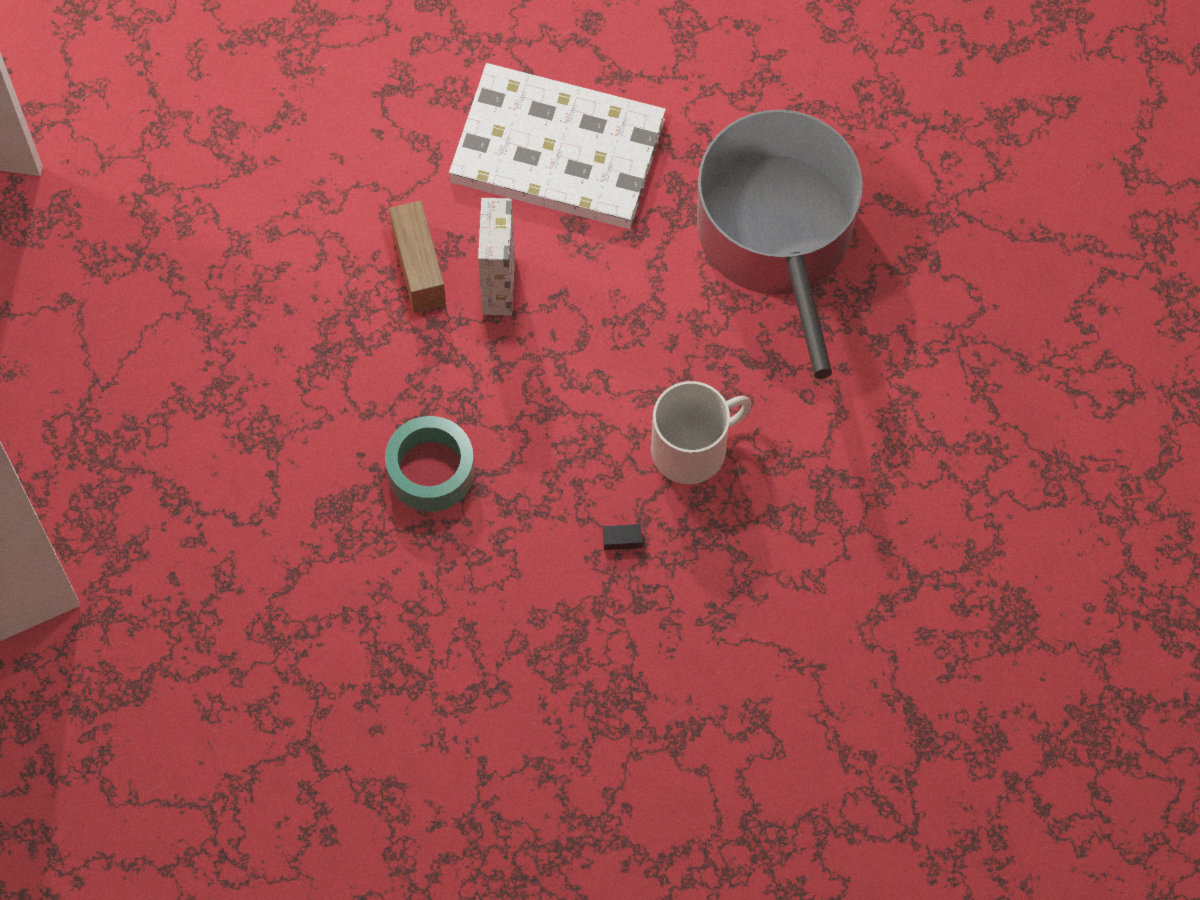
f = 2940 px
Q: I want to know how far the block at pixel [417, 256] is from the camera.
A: 11.8 ft
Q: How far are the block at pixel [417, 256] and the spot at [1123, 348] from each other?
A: 2.9 ft
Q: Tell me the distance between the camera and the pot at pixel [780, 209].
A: 12.1 ft
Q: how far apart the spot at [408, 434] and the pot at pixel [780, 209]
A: 1.8 ft
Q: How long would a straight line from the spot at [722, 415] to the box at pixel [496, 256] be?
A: 1.1 ft
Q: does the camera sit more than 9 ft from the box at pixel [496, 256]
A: yes
